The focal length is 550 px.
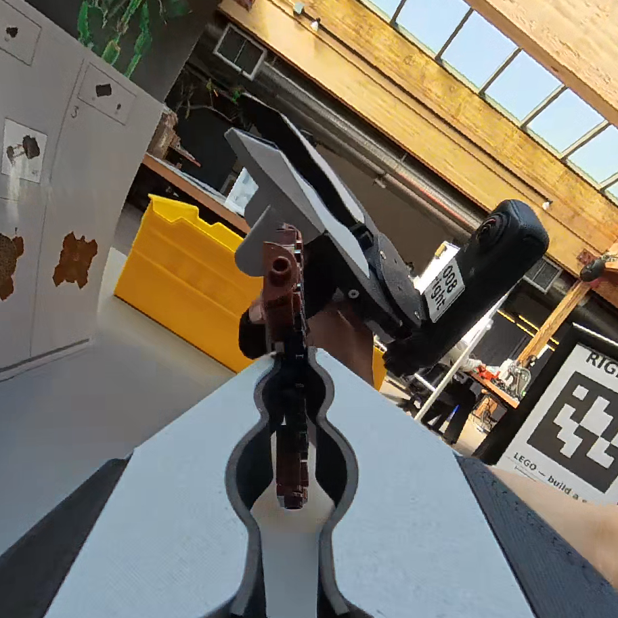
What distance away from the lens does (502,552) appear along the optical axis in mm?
73

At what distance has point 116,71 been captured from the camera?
333 millimetres

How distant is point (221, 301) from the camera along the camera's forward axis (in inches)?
21.51

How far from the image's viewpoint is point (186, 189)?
1742 millimetres

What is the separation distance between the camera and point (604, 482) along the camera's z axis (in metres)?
0.864

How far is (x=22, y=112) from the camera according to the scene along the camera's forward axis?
273mm

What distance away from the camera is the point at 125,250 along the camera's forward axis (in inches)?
174.87
